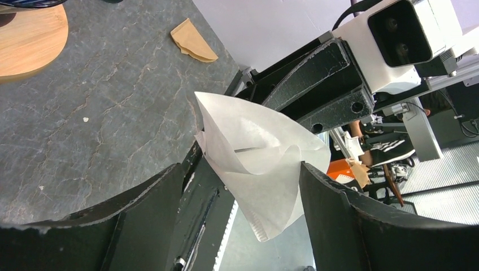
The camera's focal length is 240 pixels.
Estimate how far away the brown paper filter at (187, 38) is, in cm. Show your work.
Physical size ~ 9.6 cm
Endpoints: (178, 26), (205, 61)
Apparent size = sqrt((205 - 178)**2 + (61 - 26)**2) = 44 px
Depth = focal length * physical size / apparent size = 240 * 9.6 / 44 = 52.4 cm
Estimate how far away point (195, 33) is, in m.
0.592
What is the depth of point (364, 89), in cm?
17.6
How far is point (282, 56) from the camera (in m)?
0.726
